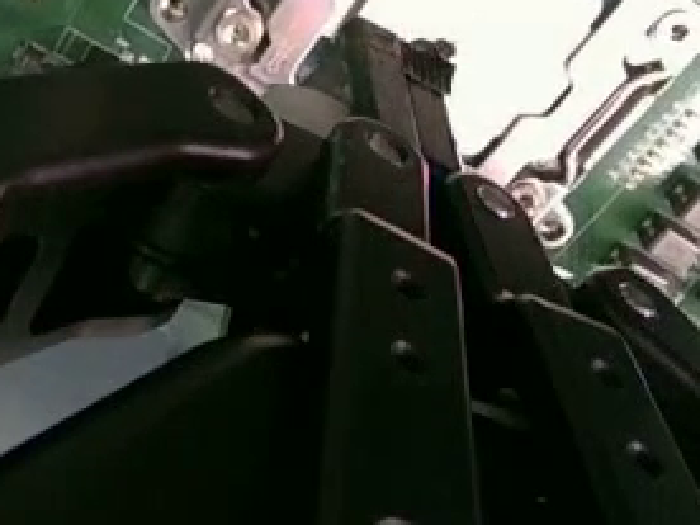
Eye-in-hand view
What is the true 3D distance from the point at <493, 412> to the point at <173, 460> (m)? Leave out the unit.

0.03

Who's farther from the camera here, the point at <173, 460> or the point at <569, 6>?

point at <569, 6>

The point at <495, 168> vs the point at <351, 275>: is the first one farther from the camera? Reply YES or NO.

YES

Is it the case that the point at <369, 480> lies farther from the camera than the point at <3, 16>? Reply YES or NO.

NO

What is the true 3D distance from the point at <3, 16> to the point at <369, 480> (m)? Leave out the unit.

0.15

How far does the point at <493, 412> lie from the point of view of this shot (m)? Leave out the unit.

0.10

